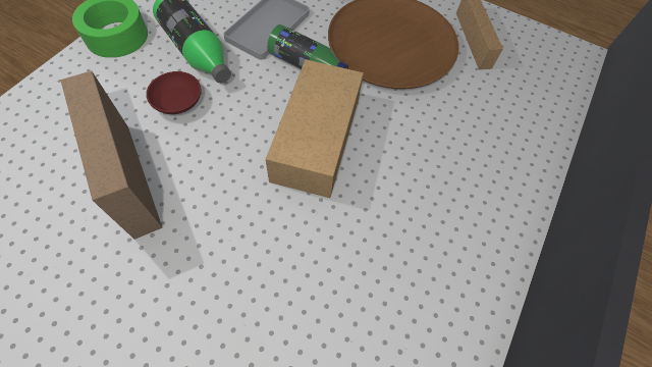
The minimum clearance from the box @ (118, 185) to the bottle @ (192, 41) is 145 mm.
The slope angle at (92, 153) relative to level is 0°.
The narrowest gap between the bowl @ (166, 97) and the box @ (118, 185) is 46 mm.
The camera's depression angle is 61°.
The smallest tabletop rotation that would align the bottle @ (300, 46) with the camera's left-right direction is 32°.
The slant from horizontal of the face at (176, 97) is 0°.
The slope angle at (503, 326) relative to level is 0°.
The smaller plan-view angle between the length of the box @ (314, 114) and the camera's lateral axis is 75°.
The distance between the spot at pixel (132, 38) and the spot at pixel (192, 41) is 135 mm.
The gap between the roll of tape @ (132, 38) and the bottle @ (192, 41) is 22 mm.
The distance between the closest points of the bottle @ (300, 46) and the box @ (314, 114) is 16 mm.
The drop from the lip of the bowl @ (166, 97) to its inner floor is 21 mm.
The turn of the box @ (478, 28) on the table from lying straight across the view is 83°.
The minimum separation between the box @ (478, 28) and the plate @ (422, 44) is 30 mm.
